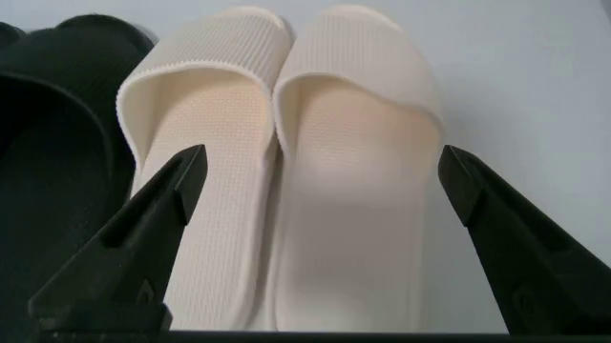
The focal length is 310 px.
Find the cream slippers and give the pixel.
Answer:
[286, 171]

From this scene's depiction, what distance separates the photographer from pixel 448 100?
220mm
